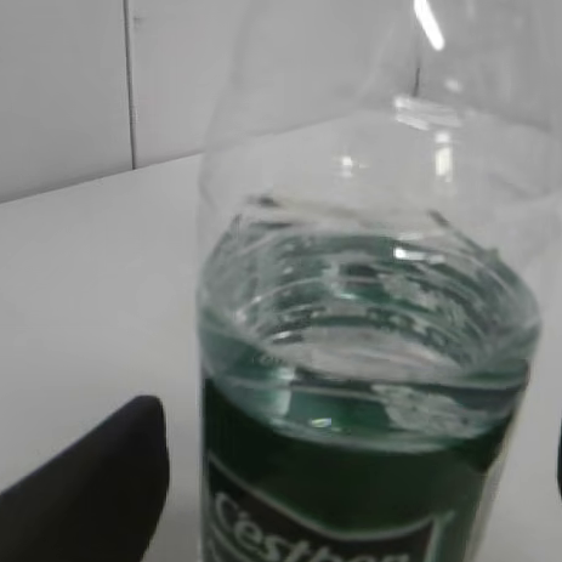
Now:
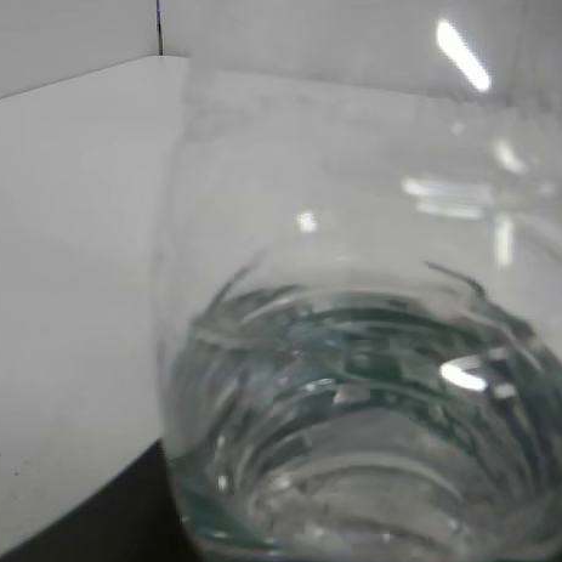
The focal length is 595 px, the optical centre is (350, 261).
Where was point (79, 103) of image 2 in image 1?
[354, 141]
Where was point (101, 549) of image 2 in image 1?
on the gripper
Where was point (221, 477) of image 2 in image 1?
on the gripper
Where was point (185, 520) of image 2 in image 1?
on the gripper
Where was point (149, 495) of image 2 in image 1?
on the gripper
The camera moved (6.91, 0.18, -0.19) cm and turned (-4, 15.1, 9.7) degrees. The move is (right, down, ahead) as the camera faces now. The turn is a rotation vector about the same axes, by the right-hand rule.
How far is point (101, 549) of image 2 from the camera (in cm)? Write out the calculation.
Match in image 1: it moves with the camera, so can't triangulate
Depth ~ 7.0 cm
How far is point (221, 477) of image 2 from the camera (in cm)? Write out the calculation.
Match in image 1: it moves with the camera, so can't triangulate
Depth ~ 11.0 cm
